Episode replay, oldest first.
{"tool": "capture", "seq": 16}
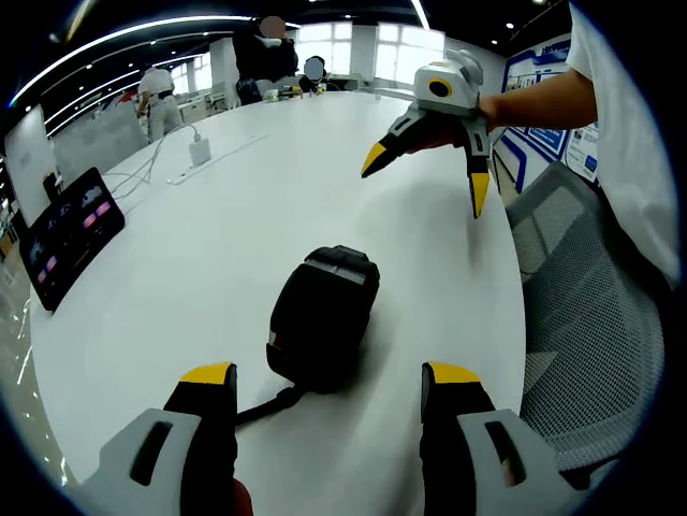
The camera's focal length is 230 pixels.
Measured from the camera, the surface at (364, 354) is 16 centimetres away.
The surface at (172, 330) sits 16 centimetres from the camera.
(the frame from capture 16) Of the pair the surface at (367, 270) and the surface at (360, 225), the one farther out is the surface at (360, 225).
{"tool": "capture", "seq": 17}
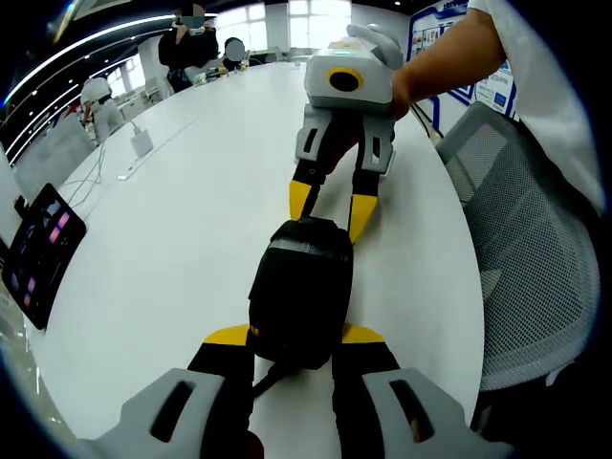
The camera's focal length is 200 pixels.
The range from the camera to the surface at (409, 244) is 19 centimetres.
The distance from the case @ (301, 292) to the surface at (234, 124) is 41 centimetres.
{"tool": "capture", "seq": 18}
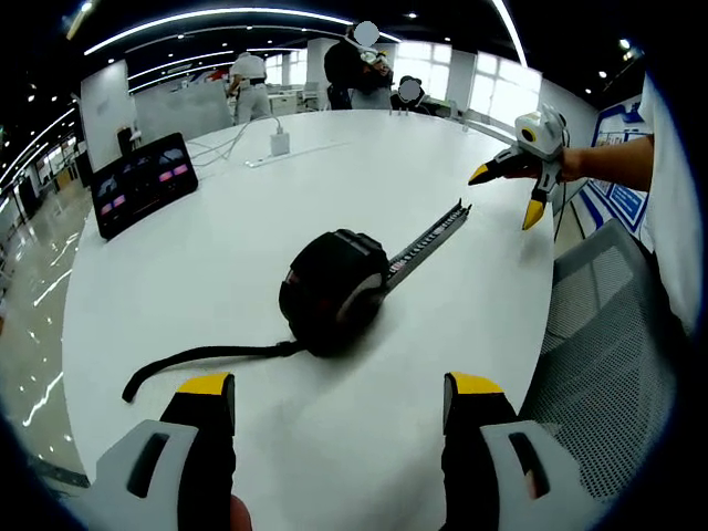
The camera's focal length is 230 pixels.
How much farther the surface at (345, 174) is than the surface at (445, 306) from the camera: 21 centimetres.
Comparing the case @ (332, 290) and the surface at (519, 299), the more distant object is the surface at (519, 299).
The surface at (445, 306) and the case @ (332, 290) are 14 centimetres apart.
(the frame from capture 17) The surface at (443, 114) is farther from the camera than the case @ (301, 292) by 186 centimetres.
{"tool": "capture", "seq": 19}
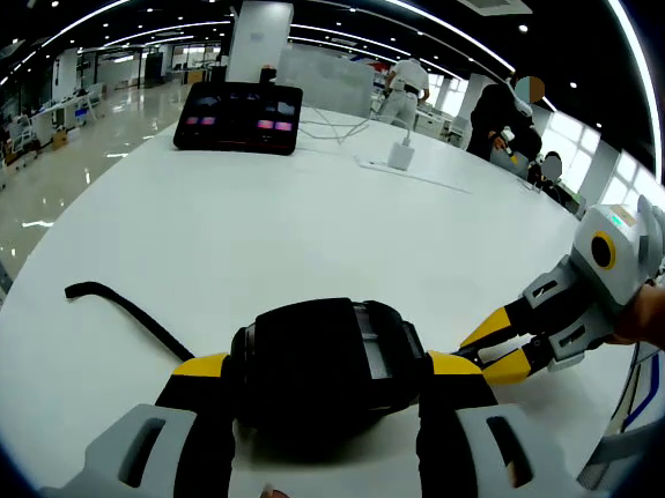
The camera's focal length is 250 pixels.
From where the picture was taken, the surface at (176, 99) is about 317 centimetres away.
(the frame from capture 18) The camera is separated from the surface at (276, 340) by 18 centimetres.
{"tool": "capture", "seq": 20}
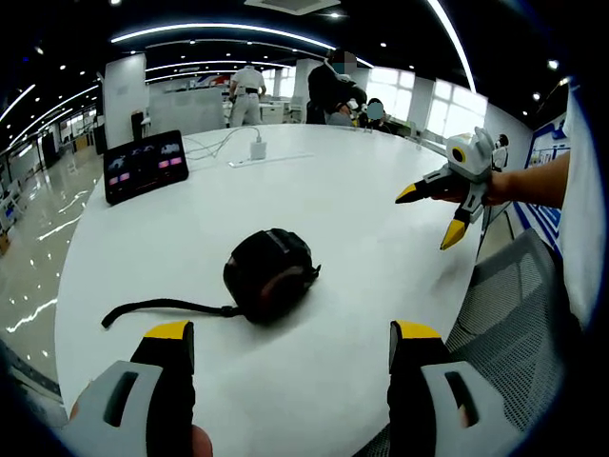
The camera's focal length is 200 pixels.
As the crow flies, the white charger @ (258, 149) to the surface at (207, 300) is 46 centimetres.
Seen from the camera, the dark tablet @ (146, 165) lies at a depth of 37 centimetres.
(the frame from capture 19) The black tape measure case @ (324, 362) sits 8 centimetres from the camera.
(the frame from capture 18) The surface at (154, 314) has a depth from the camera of 18 centimetres.
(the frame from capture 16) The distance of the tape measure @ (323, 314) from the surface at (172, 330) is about 16 centimetres.
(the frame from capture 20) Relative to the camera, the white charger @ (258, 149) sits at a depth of 54 centimetres.
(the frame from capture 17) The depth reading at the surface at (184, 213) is 22 centimetres.
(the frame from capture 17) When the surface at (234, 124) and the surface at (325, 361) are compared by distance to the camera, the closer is the surface at (325, 361).
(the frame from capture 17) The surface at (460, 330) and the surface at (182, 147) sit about 51 centimetres from each other.
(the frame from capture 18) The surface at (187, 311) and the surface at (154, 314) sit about 5 centimetres from each other.
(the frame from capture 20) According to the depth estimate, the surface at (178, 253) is 25 centimetres from the camera.
